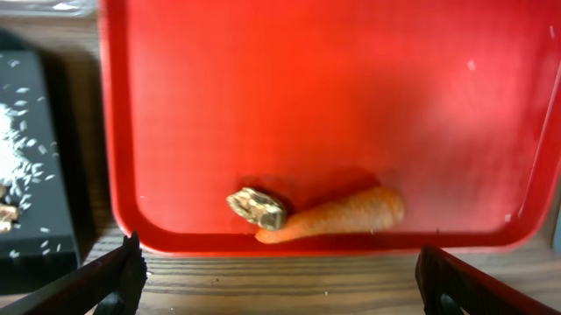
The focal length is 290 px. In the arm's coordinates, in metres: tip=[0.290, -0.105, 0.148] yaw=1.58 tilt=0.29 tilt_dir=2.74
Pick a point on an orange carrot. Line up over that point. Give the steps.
Orange carrot: pixel (337, 214)
Spot straight below the gripper: (258, 161)
Gap right in the image ≈ 0.067 m
Gap up in the image ≈ -0.043 m
Image right, in the arm's axes = (cos(yaw), sin(yaw)) = (cos(1.58), sin(1.58)) = (-0.009, 1.000)
Image up, in the arm's axes = (-sin(yaw), cos(yaw)) = (-1.000, -0.009)
Move = gap right × image right + gap up × image up = 0.067 × (-0.009, 1.000) + (-0.043) × (-1.000, -0.009) = (0.042, 0.067) m
Goal = tip + move = (0.290, -0.105) + (0.042, 0.067) = (0.332, -0.038) m
Length of the move = √(0.042² + 0.067²) = 0.079 m
Lined up to begin with (within 0.02 m)? 0.079 ≥ 0.02, so no
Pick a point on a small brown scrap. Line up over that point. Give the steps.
Small brown scrap: pixel (255, 207)
Spot straight below the gripper: (258, 161)
Gap right in the image ≈ -0.003 m
Gap up in the image ≈ -0.035 m
Image right, in the arm's axes = (cos(yaw), sin(yaw)) = (cos(1.58), sin(1.58)) = (-0.009, 1.000)
Image up, in the arm's axes = (-sin(yaw), cos(yaw)) = (-1.000, -0.009)
Move = gap right × image right + gap up × image up = -0.003 × (-0.009, 1.000) + (-0.035) × (-1.000, -0.009) = (0.035, -0.003) m
Goal = tip + move = (0.290, -0.105) + (0.035, -0.003) = (0.325, -0.108) m
Length of the move = √(0.035² + (-0.003)²) = 0.035 m
Lined up to begin with (within 0.02 m)? 0.035 ≥ 0.02, so no
